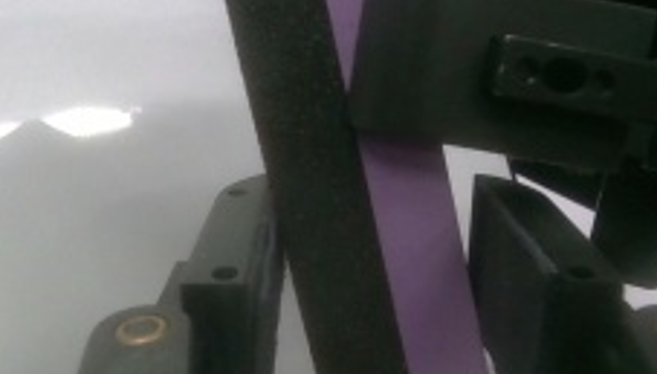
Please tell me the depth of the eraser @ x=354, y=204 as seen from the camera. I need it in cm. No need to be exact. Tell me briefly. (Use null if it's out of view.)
The distance from the camera to the eraser @ x=354, y=204 is 11 cm.

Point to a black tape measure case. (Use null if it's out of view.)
null

